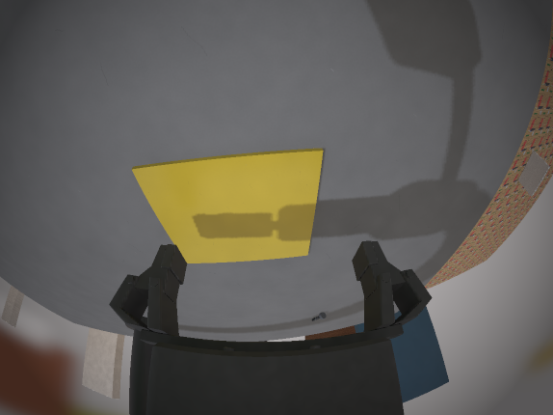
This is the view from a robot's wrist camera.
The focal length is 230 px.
What lateral offset separates the tile at (236, 204) from the gripper's fingertips (centimetres)? Roughly is fine.
-> 2cm left
tcp to the point at (150, 67) along the approach axis, how far
In centimetres, please. Roughly is fine.
-> 2cm
If the end effector travels 1cm straight along where it's pointed, does it stop short of the point at (82, 84)?
[a] No [b] Yes
-> [b]
Is the point at (332, 49) within 5.1cm of the gripper's line of approach?
[a] No [b] Yes
-> [a]
Determine if the end effector, advanced 1cm along its pointing direction, would still be short of the tile at (236, 204).
[a] Yes [b] No
-> [a]
From the jaws, how far left or right is the point at (82, 84)?
[a] 8cm left [b] 8cm right
-> [a]
Relative to the TCP, is the point at (150, 67) off to the right?
[a] Yes [b] No
-> [b]
